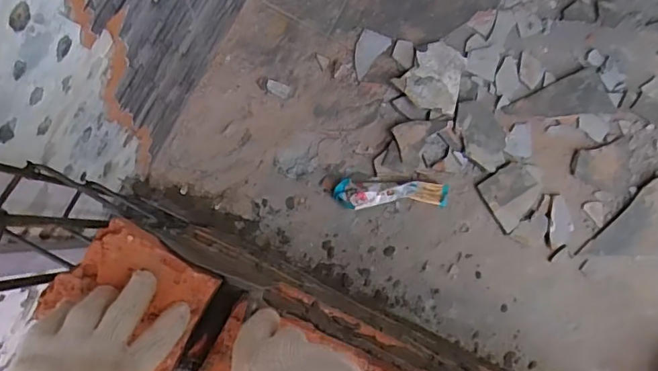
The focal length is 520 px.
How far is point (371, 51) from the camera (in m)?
1.106
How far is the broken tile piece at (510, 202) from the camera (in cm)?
111.5
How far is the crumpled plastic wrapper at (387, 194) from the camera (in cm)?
107.9
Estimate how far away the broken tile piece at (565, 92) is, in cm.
114.9
